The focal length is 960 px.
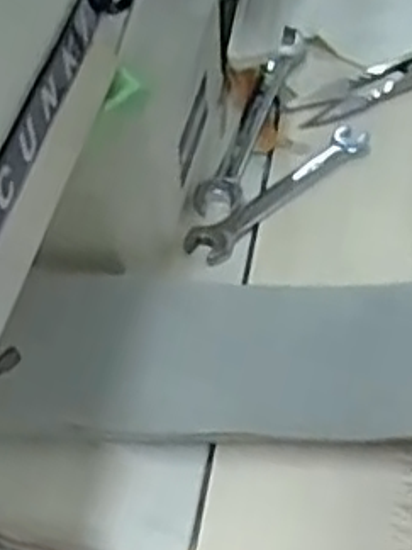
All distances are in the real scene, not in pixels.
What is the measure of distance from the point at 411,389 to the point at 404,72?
0.219m

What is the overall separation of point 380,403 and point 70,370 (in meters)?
0.127

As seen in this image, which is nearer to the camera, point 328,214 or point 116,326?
point 116,326

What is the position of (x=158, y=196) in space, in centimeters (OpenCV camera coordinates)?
(-2.2, -3.7, 45.3)

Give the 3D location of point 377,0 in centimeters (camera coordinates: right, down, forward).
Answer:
(10.1, -16.1, 56.8)

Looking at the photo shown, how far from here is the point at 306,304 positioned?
412mm

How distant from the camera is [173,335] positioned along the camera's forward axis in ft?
1.296

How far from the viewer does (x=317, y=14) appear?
0.546 metres

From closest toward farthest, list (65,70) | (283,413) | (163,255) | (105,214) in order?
(65,70)
(283,413)
(105,214)
(163,255)

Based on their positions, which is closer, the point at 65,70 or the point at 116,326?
the point at 65,70

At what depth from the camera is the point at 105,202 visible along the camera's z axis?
1.361ft

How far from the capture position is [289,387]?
37.7 centimetres

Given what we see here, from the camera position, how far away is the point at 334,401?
14.77 inches

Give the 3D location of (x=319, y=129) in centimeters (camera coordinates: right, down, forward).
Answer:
(6.1, -7.8, 51.6)

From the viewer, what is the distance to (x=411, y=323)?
39.5cm

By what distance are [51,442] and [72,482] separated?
0.019 meters

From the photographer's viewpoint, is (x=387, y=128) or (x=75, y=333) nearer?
(x=75, y=333)

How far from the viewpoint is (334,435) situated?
378mm

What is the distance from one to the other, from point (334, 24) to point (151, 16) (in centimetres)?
14.9

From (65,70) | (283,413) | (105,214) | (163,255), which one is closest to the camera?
(65,70)

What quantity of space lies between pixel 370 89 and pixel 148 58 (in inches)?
5.63

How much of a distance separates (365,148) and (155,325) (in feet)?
0.547

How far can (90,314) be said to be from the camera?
403 mm
